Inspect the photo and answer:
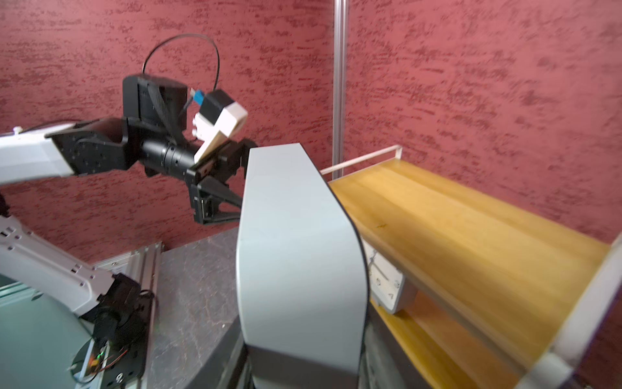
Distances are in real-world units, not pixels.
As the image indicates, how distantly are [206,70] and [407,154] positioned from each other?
624mm

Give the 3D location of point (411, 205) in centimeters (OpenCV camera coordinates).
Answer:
(14.7, 1.9, 30.7)

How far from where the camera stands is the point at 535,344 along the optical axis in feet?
0.523

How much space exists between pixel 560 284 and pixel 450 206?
122mm

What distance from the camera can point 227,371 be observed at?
0.062 m

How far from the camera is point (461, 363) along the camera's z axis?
0.979 ft

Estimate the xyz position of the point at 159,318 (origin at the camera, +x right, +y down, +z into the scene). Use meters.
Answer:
(-0.369, 0.296, 0.543)

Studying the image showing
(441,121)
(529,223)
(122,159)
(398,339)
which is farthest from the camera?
(441,121)

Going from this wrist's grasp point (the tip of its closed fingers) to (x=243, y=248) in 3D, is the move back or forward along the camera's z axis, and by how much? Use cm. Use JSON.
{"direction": "back", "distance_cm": 3.1}

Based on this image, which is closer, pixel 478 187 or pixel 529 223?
pixel 529 223

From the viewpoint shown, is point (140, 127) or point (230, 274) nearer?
point (140, 127)

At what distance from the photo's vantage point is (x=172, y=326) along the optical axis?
525 millimetres

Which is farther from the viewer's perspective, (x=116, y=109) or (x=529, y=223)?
(x=116, y=109)

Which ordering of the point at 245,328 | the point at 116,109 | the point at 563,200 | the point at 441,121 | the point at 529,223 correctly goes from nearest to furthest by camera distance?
1. the point at 245,328
2. the point at 529,223
3. the point at 563,200
4. the point at 441,121
5. the point at 116,109

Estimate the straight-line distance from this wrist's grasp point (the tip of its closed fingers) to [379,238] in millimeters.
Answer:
184

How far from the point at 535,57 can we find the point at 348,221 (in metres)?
0.506

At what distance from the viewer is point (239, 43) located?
63.5 cm

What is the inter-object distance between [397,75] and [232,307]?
2.369 ft

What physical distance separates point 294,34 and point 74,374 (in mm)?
958

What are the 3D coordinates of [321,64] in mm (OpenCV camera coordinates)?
(50, -414, 771)

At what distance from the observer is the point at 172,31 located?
56.0 centimetres

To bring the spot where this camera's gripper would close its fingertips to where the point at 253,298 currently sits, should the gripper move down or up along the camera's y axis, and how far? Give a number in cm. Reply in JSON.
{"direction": "up", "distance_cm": 2.2}

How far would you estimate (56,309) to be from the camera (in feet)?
1.226

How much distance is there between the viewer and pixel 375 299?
37.4cm

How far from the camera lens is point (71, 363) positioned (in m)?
0.467

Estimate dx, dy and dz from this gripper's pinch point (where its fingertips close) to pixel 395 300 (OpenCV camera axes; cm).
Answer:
(13.5, 10.7, 24.0)

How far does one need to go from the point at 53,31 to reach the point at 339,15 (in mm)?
728
